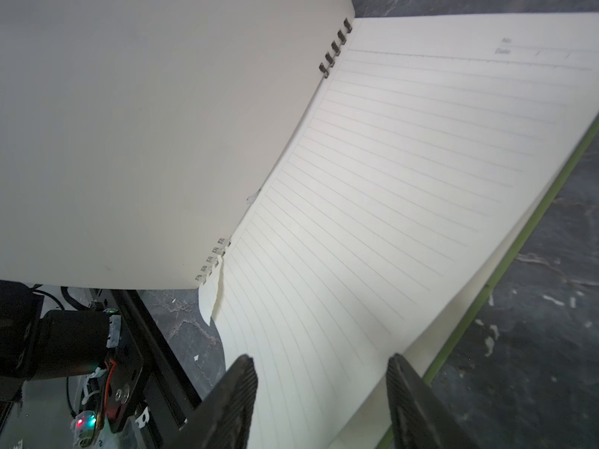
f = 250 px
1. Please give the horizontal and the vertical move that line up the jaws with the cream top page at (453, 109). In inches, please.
Approximately 2.9 inches to the right and 3.1 inches up.
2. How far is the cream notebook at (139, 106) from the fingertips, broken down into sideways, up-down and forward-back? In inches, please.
4.0 inches to the left, 3.2 inches up and 3.4 inches forward to reach the cream notebook at (139, 106).
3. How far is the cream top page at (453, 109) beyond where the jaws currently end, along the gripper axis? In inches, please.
3.7 inches from the fingertips.
